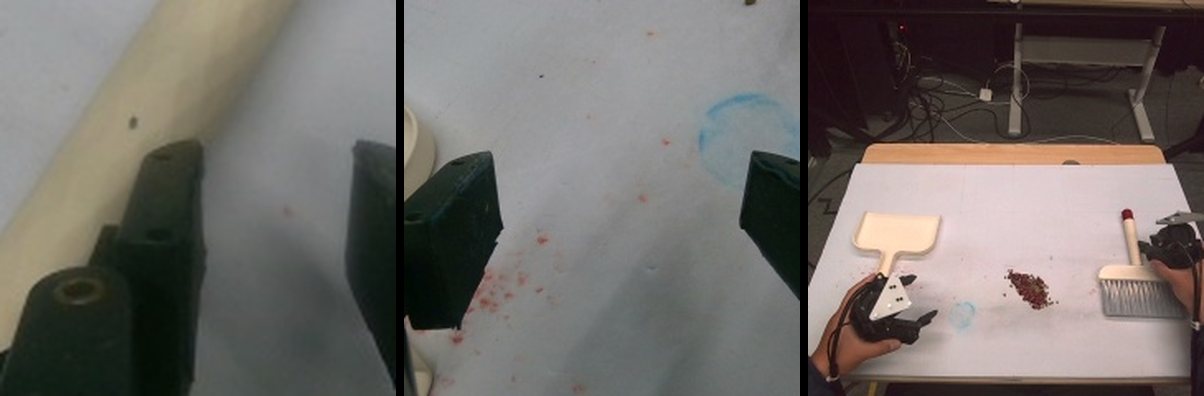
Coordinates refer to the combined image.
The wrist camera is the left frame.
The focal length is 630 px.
Q1. Depth estimate for the red-capped handle at (193, 69), please. A rough figure will do.
A1. 12 centimeters.

Q2. Depth estimate for pixel (331, 138), please. A rough figure will do.
A2. 13 centimeters.

Q3. Depth estimate for pixel (302, 345), please. A rough figure will do.
A3. 11 centimeters.

